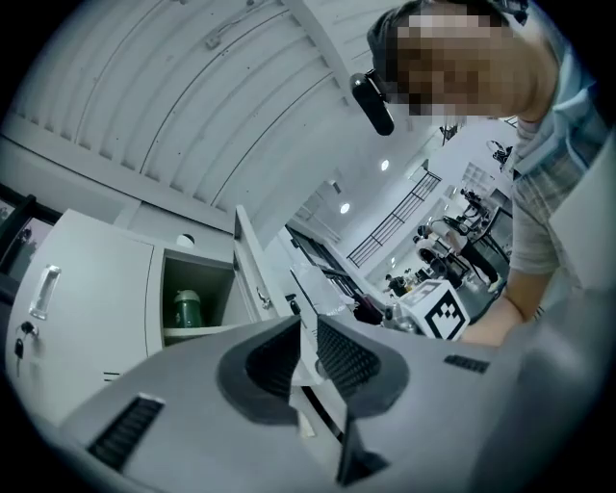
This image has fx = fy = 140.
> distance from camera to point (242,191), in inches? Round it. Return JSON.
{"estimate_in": 52}
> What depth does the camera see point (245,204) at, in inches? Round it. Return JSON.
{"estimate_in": 57}
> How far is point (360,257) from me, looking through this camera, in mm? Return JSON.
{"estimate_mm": 6095}
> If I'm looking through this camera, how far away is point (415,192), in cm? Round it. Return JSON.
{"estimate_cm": 538}
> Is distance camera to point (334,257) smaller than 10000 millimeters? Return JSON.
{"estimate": true}
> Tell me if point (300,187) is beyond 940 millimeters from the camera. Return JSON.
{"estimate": true}
